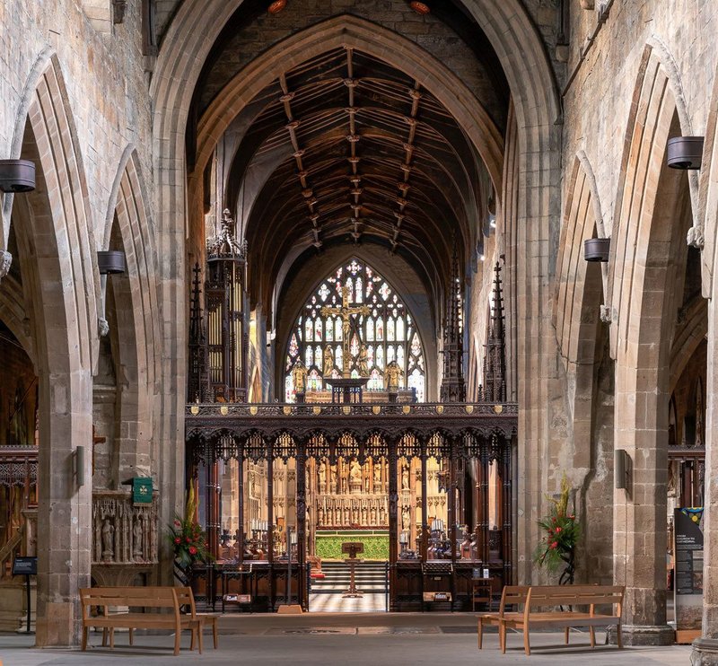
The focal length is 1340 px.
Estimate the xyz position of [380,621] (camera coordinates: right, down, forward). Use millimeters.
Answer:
(318, 4179, 19359)

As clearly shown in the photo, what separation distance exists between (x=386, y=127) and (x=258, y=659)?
72.3 feet

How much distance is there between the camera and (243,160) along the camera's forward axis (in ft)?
103

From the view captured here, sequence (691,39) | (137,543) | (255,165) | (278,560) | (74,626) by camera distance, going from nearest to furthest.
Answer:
(691,39) → (74,626) → (137,543) → (278,560) → (255,165)

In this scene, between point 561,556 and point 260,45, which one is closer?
point 561,556

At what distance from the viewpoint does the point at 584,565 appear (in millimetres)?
19453

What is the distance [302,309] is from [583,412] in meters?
28.4

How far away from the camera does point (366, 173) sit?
38312 mm

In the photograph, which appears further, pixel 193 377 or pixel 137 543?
pixel 193 377

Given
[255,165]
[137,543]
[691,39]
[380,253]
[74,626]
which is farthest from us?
[380,253]

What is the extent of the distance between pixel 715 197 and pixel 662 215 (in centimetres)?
349

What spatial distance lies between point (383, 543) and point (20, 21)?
2262cm

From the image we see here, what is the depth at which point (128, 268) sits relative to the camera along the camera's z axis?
19.2 meters

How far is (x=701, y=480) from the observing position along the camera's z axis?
63.8 ft

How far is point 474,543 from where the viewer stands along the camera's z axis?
83.9 feet

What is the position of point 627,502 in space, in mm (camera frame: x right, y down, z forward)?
(3017, 1899, 15000)

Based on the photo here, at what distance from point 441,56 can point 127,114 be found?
289 inches

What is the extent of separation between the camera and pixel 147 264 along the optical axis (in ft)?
65.7

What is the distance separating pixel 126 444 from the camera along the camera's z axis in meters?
19.7

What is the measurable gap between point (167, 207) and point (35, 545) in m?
5.68

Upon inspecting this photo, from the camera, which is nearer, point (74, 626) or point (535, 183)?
point (74, 626)

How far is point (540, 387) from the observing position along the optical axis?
20469 mm

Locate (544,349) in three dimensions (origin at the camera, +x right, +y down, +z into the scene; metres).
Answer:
(2.85, 0.26, 20.56)
